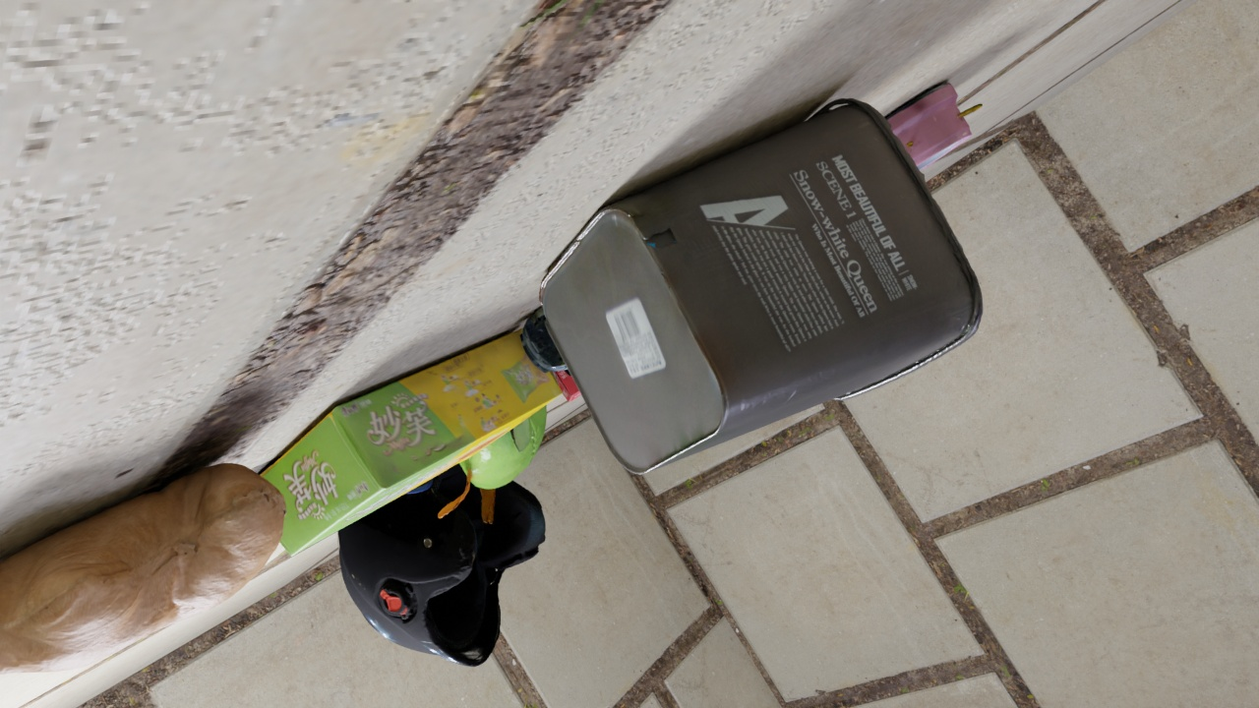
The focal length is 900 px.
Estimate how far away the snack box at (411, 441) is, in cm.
73.6
